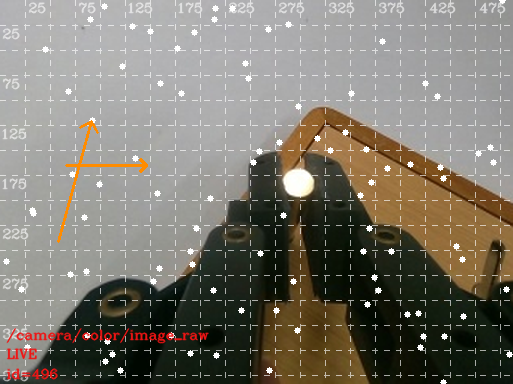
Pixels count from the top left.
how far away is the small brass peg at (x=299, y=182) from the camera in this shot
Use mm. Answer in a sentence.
From the viewpoint of this photo, the small brass peg at (x=299, y=182) is 94 millimetres away.
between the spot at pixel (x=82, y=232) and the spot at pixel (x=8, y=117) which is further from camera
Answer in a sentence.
Between the spot at pixel (x=82, y=232) and the spot at pixel (x=8, y=117), the greater distance from the camera belongs to the spot at pixel (x=8, y=117).
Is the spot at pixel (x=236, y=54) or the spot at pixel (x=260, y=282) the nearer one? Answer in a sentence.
Weighing the spot at pixel (x=236, y=54) against the spot at pixel (x=260, y=282) for camera distance, the nearer is the spot at pixel (x=260, y=282).
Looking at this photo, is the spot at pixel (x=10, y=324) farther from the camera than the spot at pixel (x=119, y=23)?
no
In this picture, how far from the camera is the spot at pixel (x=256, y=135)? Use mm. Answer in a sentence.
In camera coordinates, the spot at pixel (x=256, y=135) has a depth of 164 millimetres.
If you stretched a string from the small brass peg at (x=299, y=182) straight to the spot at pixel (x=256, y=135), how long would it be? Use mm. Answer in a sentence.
The segment joining the small brass peg at (x=299, y=182) and the spot at pixel (x=256, y=135) has a length of 75 millimetres.
